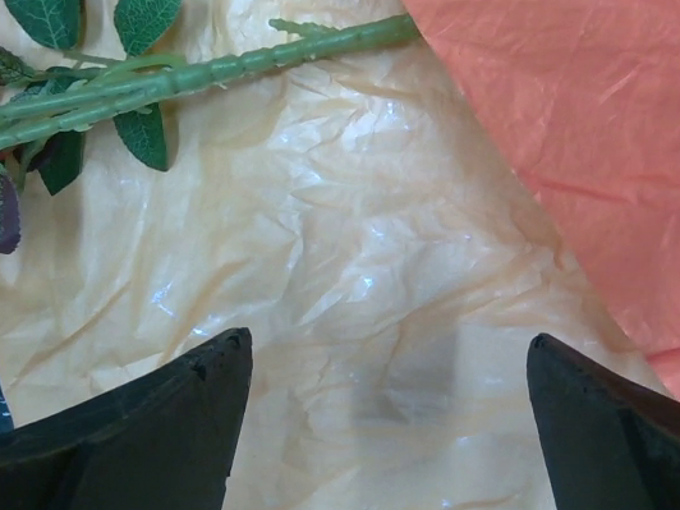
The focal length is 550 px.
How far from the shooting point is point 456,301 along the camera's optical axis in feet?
0.650

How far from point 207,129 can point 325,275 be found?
6.2 centimetres

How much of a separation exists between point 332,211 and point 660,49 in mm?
109

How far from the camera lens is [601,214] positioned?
0.523ft

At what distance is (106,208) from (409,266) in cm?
10.7

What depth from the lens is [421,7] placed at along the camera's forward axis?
14.0 centimetres

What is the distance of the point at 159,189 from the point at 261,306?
53mm

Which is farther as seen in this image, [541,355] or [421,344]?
[421,344]

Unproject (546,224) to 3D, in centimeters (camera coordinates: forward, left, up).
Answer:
(19.2, -7.4, 1.1)

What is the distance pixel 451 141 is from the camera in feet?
0.617

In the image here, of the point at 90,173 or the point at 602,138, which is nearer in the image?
the point at 602,138

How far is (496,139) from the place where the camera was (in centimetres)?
15.2

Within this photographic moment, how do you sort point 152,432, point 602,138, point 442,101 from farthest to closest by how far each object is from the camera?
point 442,101 → point 602,138 → point 152,432

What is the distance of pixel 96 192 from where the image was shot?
20.1cm

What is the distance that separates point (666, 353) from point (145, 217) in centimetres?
18.1

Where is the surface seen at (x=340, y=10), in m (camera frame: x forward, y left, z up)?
(0.184, -0.001, 0.079)

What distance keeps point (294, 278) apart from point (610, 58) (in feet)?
0.383

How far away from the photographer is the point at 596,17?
0.141 m

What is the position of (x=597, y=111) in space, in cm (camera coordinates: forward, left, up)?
(15.2, -7.4, 4.1)

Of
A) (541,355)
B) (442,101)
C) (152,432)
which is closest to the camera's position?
(152,432)

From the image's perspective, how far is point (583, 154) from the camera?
15.5cm

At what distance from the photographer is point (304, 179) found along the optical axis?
187mm

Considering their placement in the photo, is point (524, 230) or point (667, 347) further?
point (524, 230)
